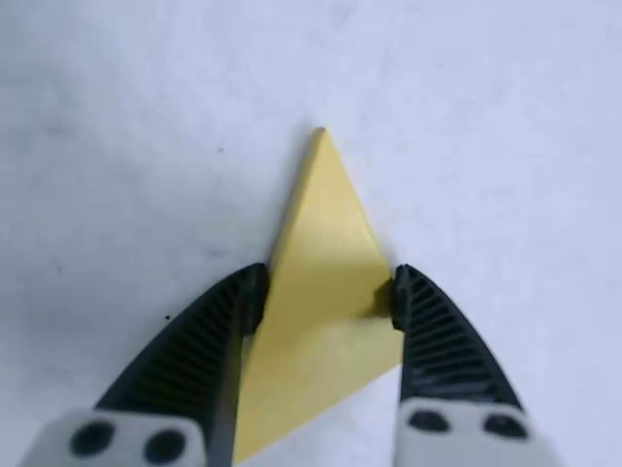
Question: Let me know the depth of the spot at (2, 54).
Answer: Around 10.1 centimetres.

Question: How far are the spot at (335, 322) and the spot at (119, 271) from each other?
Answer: Just about 6.3 centimetres.

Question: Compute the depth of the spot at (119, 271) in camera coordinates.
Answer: Maybe 12.3 centimetres.

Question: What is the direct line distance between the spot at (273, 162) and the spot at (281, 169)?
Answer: Roughly 0.3 centimetres in a straight line.

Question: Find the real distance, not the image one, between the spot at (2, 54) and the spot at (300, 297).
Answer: It's about 9.4 centimetres.

